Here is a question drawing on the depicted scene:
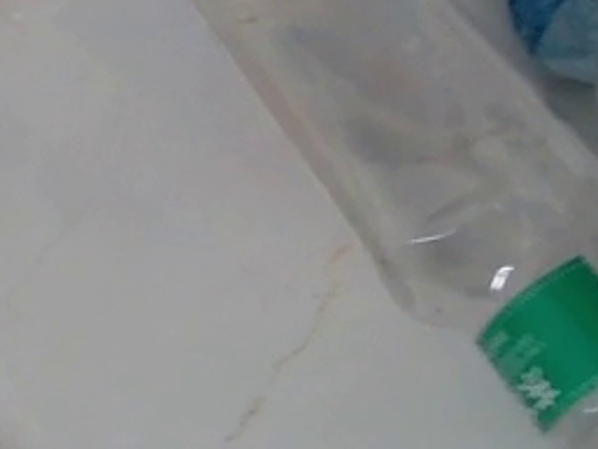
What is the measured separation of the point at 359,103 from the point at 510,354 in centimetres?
7.6

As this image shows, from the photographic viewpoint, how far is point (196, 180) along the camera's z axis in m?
0.333

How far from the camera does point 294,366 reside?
28.9 cm

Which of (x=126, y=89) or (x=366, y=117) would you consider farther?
(x=126, y=89)

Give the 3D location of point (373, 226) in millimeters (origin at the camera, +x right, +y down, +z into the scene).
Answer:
(18, 1, 235)

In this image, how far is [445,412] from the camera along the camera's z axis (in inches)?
10.39

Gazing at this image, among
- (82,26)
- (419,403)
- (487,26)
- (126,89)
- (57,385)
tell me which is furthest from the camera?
(82,26)

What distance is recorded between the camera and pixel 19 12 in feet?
1.356

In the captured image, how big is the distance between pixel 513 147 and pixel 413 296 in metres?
0.044

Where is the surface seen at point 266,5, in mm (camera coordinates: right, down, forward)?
(-10, -64, 268)

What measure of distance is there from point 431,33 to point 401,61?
0.035 ft

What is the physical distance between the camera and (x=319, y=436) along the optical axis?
27.7 centimetres

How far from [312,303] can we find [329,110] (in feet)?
0.237

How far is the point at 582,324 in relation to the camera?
0.209 metres

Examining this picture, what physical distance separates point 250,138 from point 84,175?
0.075 m

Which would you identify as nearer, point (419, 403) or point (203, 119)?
point (419, 403)

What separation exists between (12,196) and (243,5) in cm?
15.5

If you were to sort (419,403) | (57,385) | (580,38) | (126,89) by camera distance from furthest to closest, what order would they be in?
(126,89) > (57,385) > (419,403) > (580,38)

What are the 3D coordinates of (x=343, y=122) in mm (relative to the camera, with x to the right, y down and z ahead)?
(11, -27, 246)

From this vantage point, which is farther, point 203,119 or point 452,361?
point 203,119

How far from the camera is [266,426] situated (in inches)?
11.28

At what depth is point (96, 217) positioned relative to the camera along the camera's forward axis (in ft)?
1.145

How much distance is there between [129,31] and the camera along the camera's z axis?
37.6 centimetres
